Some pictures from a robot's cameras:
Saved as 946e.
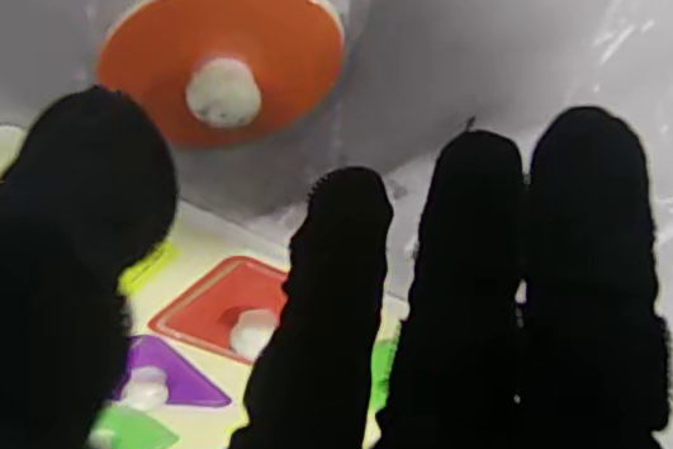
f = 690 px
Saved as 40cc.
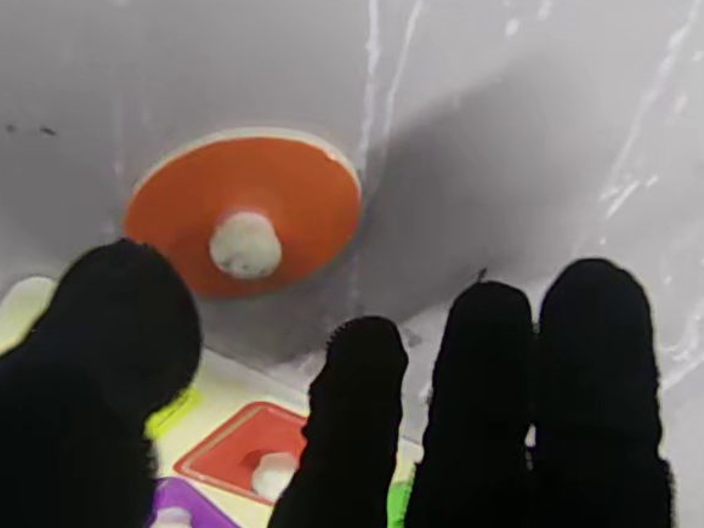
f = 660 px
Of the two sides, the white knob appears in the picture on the left.
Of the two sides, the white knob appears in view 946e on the left.
